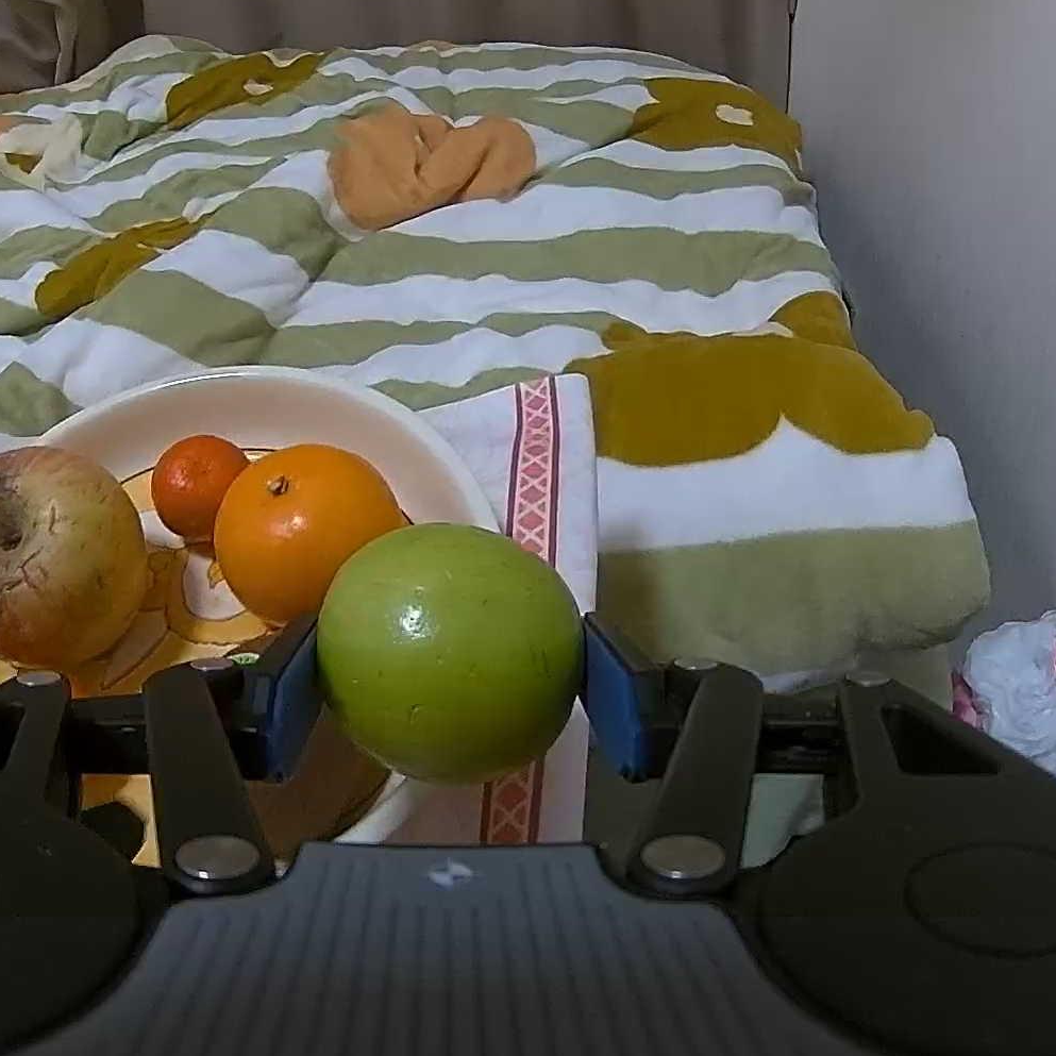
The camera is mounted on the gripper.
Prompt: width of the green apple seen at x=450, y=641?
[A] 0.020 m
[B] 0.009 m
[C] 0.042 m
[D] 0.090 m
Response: [C] 0.042 m

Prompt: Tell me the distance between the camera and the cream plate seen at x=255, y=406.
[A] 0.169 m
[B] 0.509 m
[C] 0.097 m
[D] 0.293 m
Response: [D] 0.293 m

